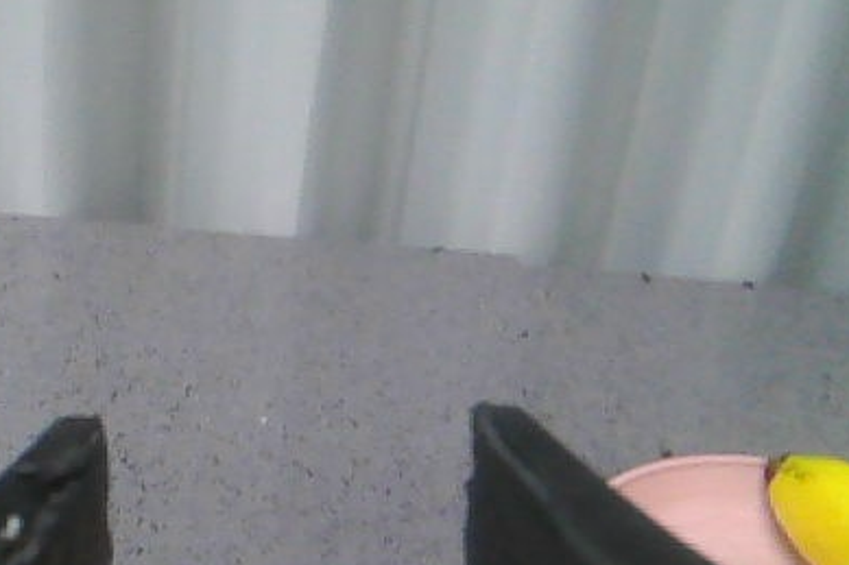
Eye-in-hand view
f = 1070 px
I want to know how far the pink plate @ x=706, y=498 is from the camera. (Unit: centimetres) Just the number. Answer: 42.3
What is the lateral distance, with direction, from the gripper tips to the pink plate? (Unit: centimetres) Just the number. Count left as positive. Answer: -16.8
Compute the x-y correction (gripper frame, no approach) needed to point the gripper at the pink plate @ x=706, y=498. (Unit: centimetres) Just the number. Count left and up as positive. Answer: [-16.8, -17.4]
